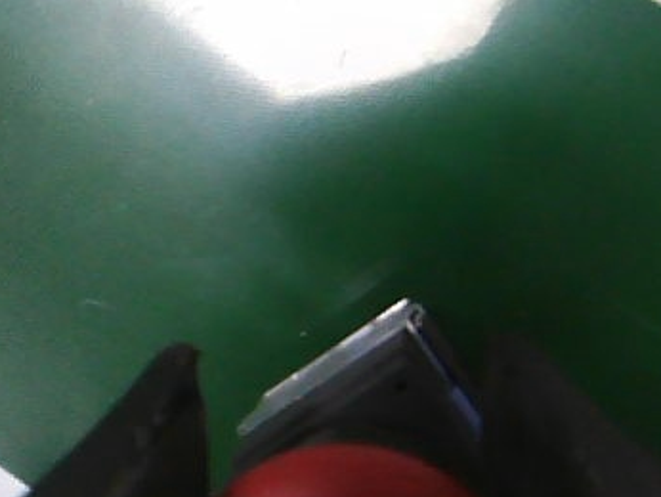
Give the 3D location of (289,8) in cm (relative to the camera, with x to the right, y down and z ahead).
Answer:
(-0.8, -4.7, 18.1)

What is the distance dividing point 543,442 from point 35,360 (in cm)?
12.8

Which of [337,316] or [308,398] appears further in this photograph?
[337,316]

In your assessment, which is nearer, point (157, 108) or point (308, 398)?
point (308, 398)

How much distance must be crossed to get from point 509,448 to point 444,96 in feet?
0.304

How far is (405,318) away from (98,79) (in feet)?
0.250

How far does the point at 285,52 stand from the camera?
0.182 metres

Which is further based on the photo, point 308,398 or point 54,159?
point 54,159

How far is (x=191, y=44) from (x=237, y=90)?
13 millimetres

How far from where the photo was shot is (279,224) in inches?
7.29

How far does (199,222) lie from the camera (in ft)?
0.612

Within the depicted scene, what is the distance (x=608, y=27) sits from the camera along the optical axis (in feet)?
0.581

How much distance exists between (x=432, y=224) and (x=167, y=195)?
2.07 inches

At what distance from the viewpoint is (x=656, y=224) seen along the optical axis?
0.182m

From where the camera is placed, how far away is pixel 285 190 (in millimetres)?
184

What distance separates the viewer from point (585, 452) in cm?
8.7

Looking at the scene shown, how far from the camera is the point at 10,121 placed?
0.610ft

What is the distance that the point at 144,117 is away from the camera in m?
0.184

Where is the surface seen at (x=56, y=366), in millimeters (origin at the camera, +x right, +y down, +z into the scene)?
(-54, 23, 191)

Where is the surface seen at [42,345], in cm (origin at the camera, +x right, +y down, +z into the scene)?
(-5.7, 1.9, 19.1)

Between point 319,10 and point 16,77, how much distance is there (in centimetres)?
6.1
